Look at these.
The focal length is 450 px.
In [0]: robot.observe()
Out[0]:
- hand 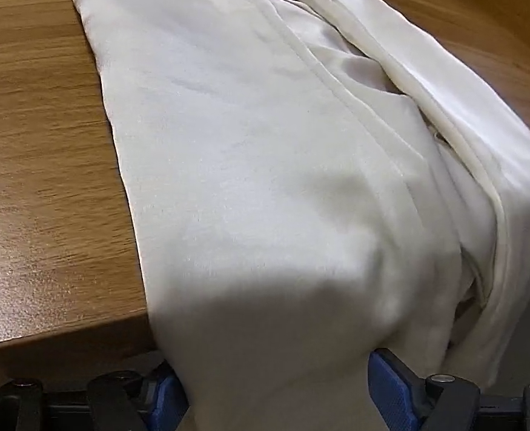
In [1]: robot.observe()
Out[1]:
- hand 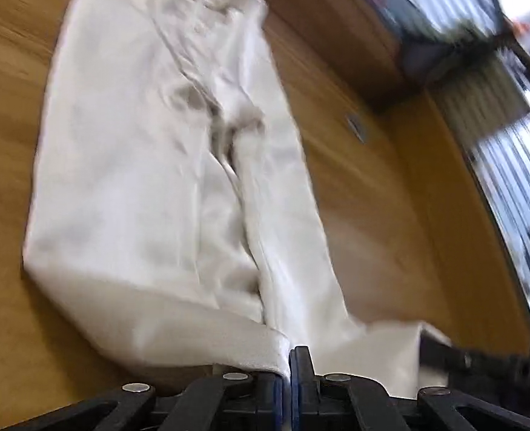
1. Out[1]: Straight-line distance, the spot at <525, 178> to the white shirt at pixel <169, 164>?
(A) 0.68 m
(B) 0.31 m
A
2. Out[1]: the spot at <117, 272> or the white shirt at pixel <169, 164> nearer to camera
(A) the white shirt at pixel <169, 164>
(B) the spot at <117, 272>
B
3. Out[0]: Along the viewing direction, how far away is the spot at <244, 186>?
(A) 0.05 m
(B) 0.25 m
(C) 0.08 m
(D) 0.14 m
D
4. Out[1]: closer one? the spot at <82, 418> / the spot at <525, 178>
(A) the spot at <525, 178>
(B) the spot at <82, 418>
B
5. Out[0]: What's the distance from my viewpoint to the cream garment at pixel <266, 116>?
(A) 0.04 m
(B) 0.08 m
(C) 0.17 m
C
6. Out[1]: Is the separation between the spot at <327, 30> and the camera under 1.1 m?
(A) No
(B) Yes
B
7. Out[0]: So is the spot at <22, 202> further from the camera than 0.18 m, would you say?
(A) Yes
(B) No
B
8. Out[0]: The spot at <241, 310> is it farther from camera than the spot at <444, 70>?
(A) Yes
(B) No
B
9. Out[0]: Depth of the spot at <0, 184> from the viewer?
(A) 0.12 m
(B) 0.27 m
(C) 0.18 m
A
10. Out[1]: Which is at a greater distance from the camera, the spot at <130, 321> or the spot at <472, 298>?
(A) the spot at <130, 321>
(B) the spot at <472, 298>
B
